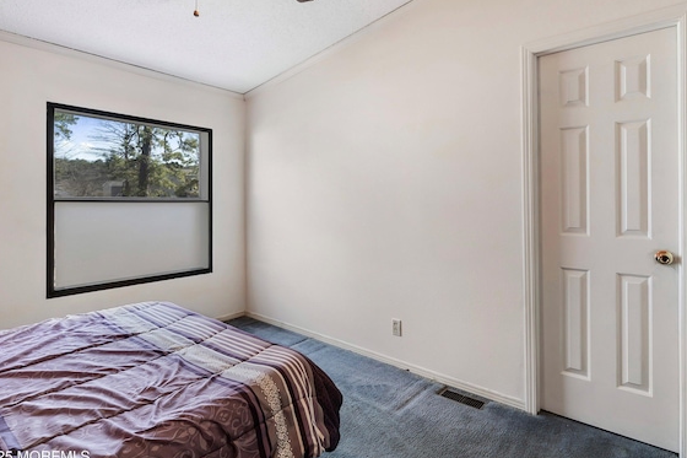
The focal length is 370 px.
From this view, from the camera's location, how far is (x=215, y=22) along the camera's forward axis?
2656 mm

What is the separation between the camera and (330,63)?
3111 millimetres

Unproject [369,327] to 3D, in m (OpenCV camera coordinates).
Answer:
(0.22, 0.78, 2.94)

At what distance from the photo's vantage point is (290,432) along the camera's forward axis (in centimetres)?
142

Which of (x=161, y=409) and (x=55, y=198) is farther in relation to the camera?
(x=55, y=198)

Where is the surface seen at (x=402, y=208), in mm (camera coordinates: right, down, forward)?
(437, -153, 2658)

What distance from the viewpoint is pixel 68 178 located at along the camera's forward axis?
304 cm

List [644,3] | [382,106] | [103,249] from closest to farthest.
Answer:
[644,3] → [382,106] → [103,249]

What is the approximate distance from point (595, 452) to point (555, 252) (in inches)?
38.9

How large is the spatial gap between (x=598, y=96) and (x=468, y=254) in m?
1.12

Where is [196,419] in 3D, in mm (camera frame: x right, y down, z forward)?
(-461, 600, 1210)

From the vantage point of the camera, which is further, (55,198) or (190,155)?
(190,155)

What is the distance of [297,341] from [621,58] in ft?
9.95

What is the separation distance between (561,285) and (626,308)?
0.31 metres

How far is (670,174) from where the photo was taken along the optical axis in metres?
1.68

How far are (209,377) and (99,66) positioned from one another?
2.91 metres

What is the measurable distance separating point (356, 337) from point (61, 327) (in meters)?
1.92

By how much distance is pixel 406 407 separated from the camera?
7.26 feet

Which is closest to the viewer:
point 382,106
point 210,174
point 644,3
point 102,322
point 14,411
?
point 14,411

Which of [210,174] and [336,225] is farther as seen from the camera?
[210,174]

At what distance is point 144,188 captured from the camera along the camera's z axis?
11.4 feet

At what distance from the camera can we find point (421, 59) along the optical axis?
2.49 meters

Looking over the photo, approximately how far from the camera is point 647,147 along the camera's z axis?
1748 millimetres
